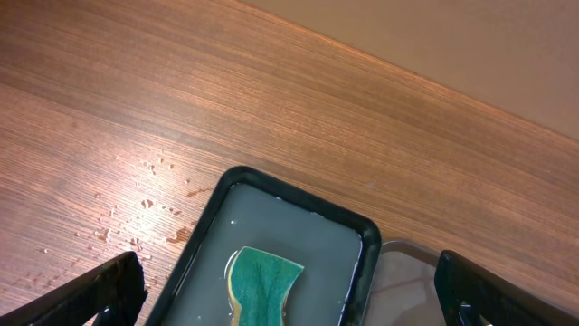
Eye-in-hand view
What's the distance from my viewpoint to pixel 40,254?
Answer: The depth is 29.9 cm.
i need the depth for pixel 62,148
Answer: It's about 34.3 cm away.
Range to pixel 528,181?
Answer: I'd estimate 42.0 cm.
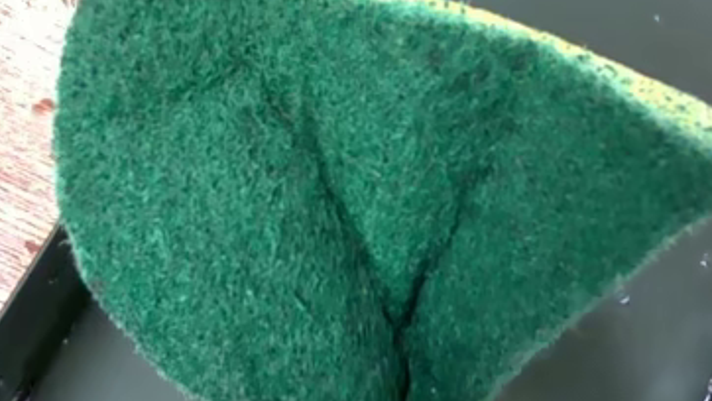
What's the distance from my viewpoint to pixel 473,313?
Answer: The depth is 7.3 cm.
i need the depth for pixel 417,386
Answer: It's about 7.6 cm away.
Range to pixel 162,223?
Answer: I'd estimate 7.6 cm.
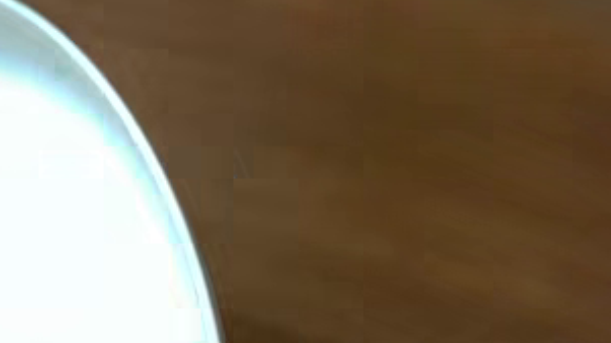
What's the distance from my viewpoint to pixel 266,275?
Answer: The depth is 28.6 cm.
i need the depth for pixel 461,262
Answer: It's about 30.4 cm away.
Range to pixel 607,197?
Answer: I'd estimate 33.5 cm.
